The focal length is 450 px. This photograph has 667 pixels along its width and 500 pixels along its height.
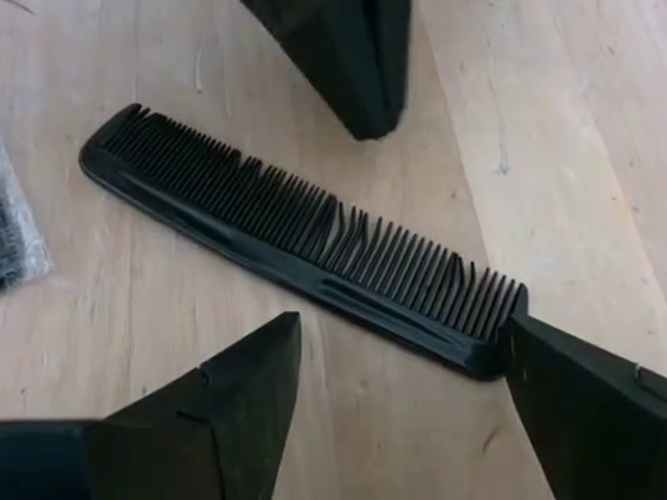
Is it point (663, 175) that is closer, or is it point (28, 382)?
point (28, 382)

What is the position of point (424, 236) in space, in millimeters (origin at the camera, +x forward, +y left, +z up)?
(124, -25, 4)

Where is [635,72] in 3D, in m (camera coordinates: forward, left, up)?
(0.148, -0.103, 0.060)

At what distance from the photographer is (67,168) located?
0.423 ft

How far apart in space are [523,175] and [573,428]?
3.13 inches

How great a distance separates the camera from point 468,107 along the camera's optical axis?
0.461ft

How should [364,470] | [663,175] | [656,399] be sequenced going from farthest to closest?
[663,175], [364,470], [656,399]

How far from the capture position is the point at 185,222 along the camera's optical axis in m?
0.122

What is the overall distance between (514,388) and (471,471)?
0.024 meters

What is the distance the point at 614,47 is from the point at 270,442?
6.55 inches

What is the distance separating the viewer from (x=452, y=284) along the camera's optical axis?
4.63 inches

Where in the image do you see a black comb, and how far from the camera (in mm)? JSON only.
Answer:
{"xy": [299, 236], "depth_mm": 122}

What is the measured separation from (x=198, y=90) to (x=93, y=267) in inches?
2.37

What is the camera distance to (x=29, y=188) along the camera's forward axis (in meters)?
0.126

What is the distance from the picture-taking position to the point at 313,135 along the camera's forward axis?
0.135 m

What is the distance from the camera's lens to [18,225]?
0.401 feet

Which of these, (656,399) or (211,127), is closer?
(656,399)

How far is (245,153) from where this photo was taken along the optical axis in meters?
0.132
